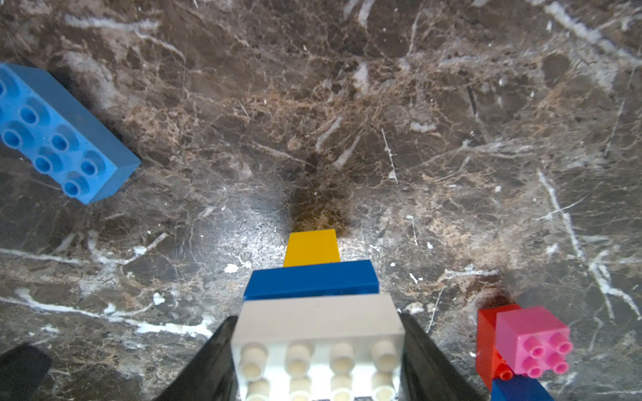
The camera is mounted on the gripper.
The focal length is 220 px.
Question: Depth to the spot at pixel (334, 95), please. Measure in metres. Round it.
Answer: 0.13

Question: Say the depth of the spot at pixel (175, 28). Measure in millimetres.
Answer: 121

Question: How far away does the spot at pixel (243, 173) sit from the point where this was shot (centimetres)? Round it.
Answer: 14

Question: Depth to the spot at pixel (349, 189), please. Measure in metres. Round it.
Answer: 0.15

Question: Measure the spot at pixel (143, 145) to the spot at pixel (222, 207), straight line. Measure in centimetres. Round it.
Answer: 6

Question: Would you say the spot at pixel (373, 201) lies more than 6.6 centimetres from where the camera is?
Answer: Yep

